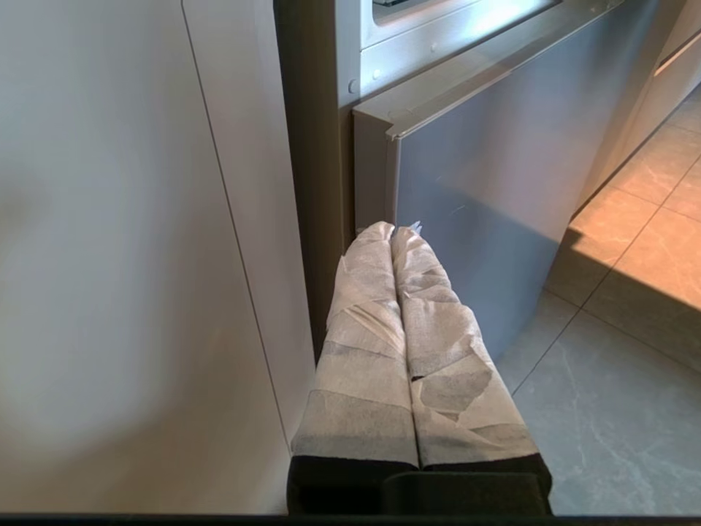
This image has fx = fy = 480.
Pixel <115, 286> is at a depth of 329 mm.
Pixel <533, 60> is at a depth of 472 mm.
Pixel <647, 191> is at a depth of 1679 mm.
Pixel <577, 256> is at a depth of 1449 mm.
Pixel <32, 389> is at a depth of 317 mm.
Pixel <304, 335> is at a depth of 575 mm.
